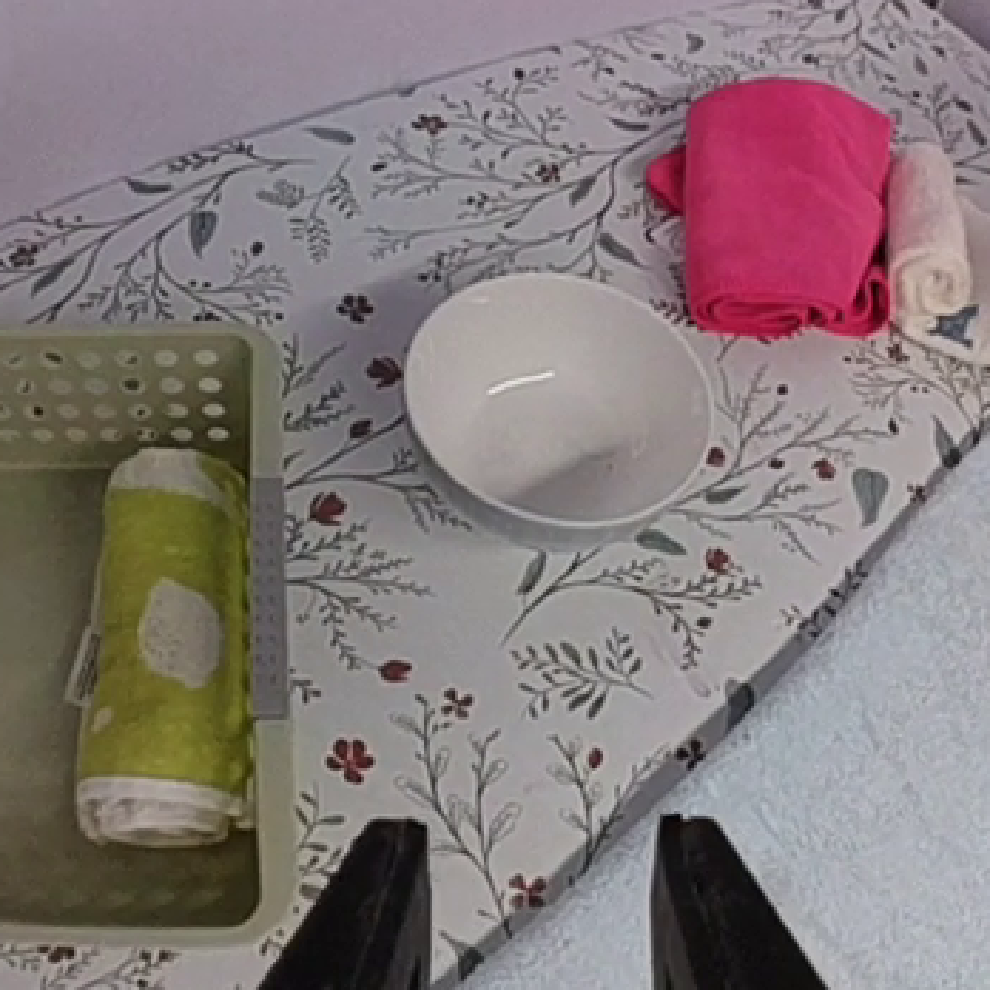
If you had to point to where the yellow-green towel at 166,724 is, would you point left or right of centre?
left
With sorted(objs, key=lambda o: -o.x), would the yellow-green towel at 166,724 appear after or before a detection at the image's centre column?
after
